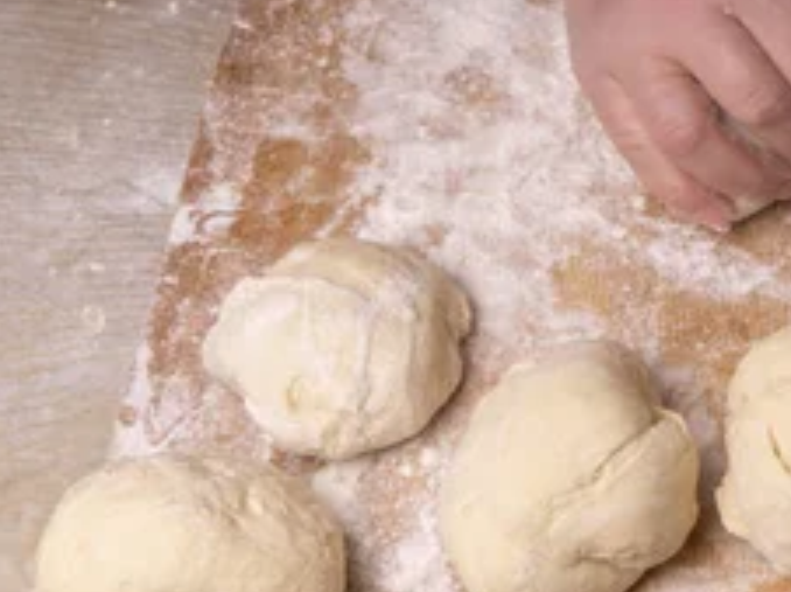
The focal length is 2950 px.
- The ball of dough near x=190, y=569 is less than 2000 millimeters from camera, true? Format: JSON
- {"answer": true}
- how far away is the spot at pixel x=176, y=499 from the ball of dough near x=190, y=569
Report lengths in millimetres. Roughly is fine. Format: JSON
- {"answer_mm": 32}
- How far does the spot at pixel x=456, y=260 sit from the spot at pixel x=631, y=208 in millimetres? Roughly is fine. Format: JSON
- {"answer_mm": 75}
- Please tell me the depth of the spot at pixel x=631, y=208 as seen from the camera. Report lengths in millimetres. Roughly is fine. Format: JSON
- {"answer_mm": 1210}
- the camera and the spot at pixel x=456, y=260 less than 2300 millimeters apart? Format: JSON
- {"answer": true}
- please estimate depth for the spot at pixel x=761, y=586
Report lengths in millimetres. Roughly is fine. Format: JSON
- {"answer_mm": 1127}
- What's the distance from my viewpoint to the spot at pixel x=176, y=499 in millimetres? Roughly is fine. Format: JSON
- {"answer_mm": 1101}
